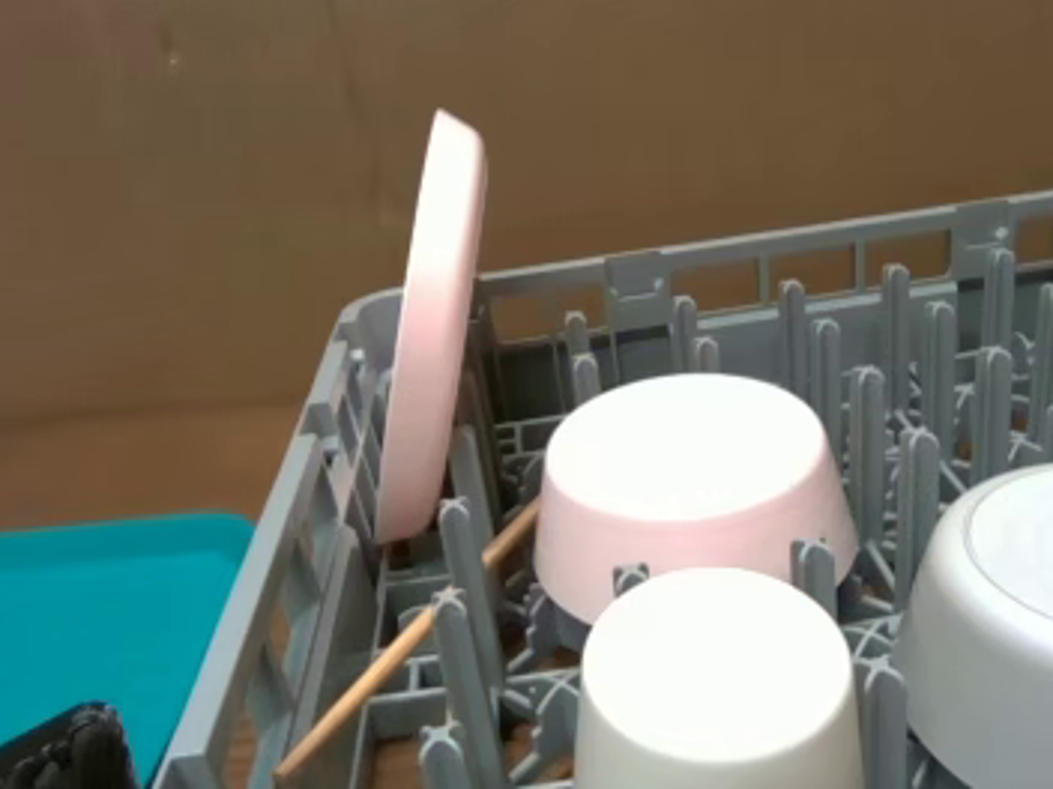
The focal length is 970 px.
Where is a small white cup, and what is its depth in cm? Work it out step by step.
Position in the image: (716, 745)
Edges: (578, 756), (860, 756)
Apparent size = 860 − 578 = 282 px
True size ≈ 5.7 cm
Depth = focal length × true size / apparent size = 970 × 5.7 / 282 = 19.6 cm
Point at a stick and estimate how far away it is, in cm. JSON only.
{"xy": [384, 664], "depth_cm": 29.8}
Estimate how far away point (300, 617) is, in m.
0.31
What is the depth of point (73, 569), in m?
0.49
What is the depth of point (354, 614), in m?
0.36
